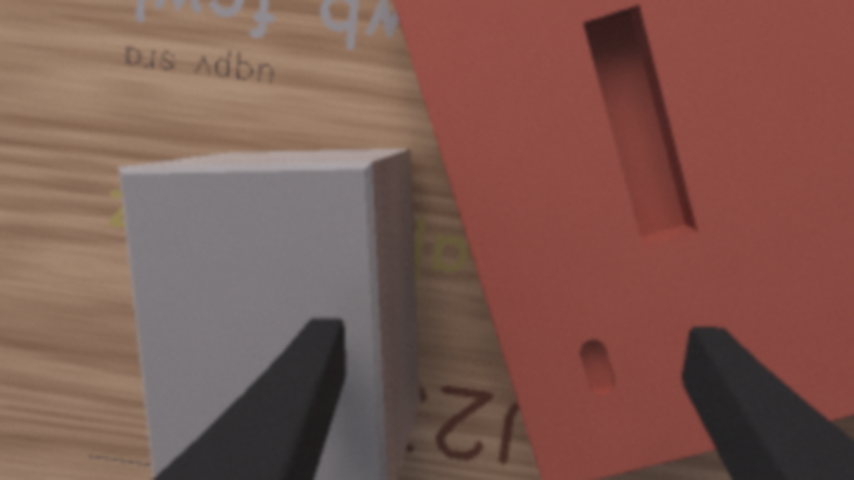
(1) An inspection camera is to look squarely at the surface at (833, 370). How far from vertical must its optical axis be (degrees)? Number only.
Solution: 0
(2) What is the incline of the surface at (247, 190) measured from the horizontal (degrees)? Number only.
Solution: 0
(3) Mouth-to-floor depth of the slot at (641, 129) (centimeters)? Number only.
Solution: 1
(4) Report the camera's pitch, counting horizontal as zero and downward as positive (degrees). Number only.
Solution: 78
